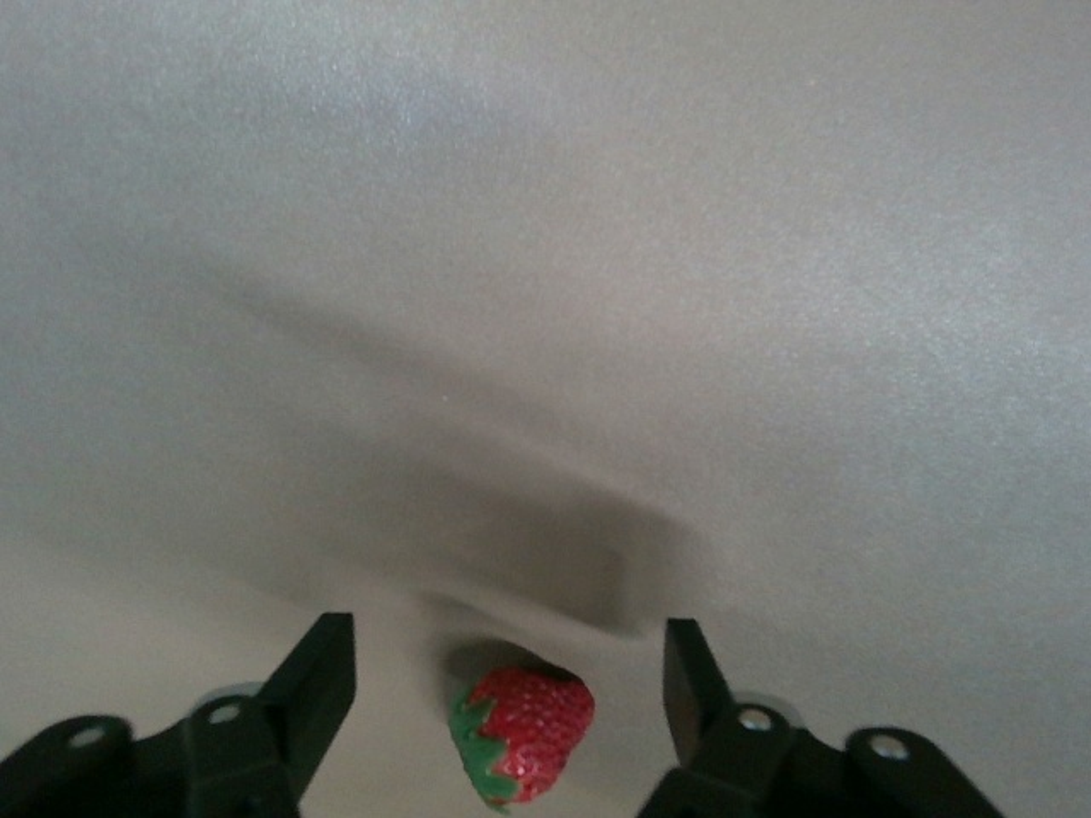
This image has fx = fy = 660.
### 2.2 centimetres: is the strawberry wider than that?
A: No
B: Yes
B: Yes

### Say the depth of the strawberry.
A: 4 centimetres
B: 8 centimetres
C: 16 centimetres
C: 16 centimetres

